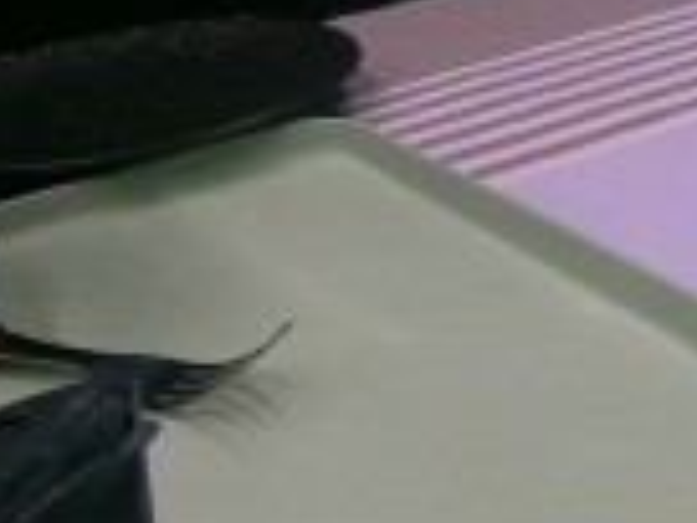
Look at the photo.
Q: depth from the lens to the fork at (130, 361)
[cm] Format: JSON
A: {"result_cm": 32.4}
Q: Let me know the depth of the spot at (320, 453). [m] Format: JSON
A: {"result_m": 0.269}
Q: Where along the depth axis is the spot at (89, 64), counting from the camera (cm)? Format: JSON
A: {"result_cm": 58.0}
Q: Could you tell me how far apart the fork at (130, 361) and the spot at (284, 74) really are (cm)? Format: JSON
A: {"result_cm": 23.4}
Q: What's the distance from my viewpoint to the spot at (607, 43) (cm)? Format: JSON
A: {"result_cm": 55.3}
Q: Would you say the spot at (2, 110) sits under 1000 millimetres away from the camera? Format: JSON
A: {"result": true}
